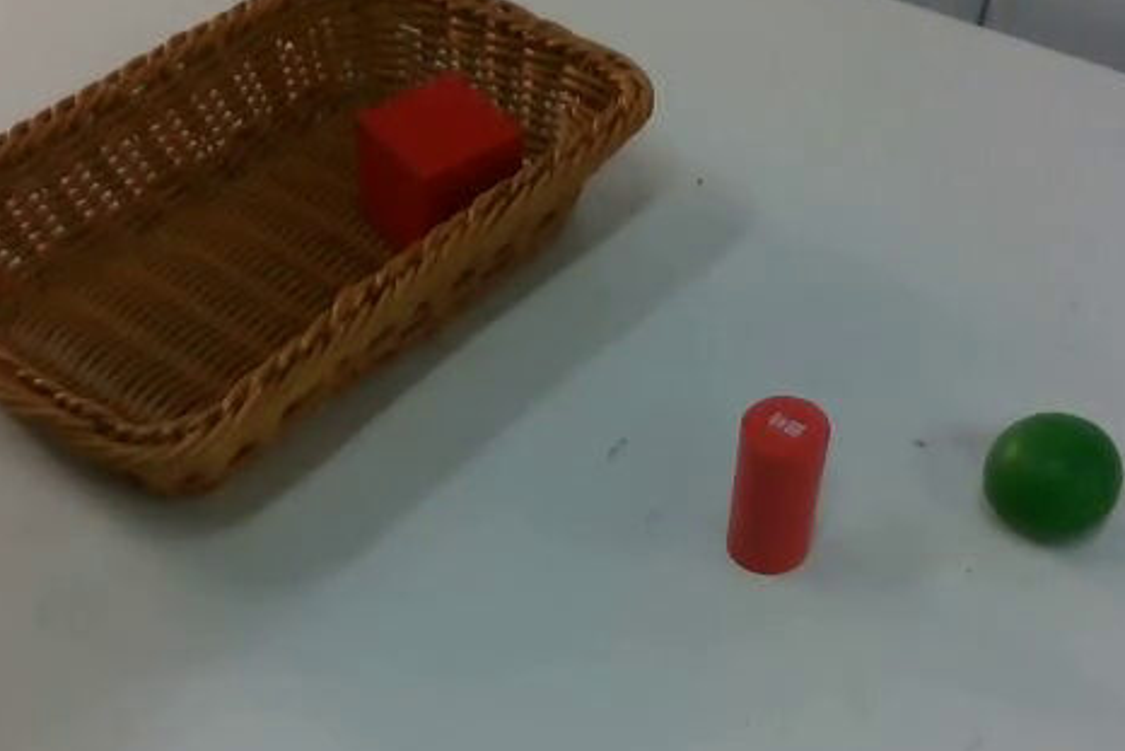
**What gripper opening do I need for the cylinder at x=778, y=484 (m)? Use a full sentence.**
The cylinder at x=778, y=484 is approximately 0.028 metres in width.

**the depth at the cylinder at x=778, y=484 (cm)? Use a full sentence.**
From where the picture was taken, the cylinder at x=778, y=484 is about 47.5 centimetres away.

